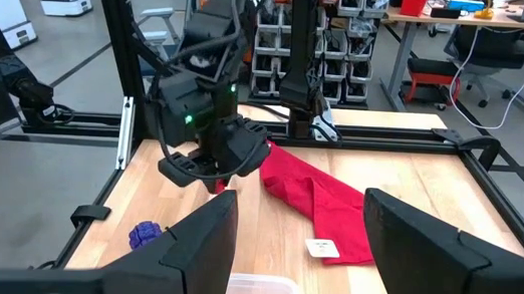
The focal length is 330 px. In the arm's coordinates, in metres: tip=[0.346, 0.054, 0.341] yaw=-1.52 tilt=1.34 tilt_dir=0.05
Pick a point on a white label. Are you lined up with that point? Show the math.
White label: at (321, 247)
Spot straight below the gripper: below the image
Error right in the image ≈ 0.077 m
Error up in the image ≈ 0.251 m
Image right, in the arm's axes = (cos(yaw), sin(yaw)) = (cos(-1.52), sin(-1.52)) = (0.051, -0.999)
Image up, in the arm's axes = (-sin(yaw), cos(yaw)) = (0.999, 0.051)
Move = error right × image right + error up × image up = 0.077 × (0.051, -0.999) + 0.251 × (0.999, 0.051) = (0.255, -0.064) m
Goal = tip + move = (0.346, 0.054) + (0.255, -0.064) = (0.601, -0.010) m
Length of the move = √(0.255² + (-0.064)²) = 0.263 m
Lined up (within 0.02 m)? 0.263 ≥ 0.02, so no
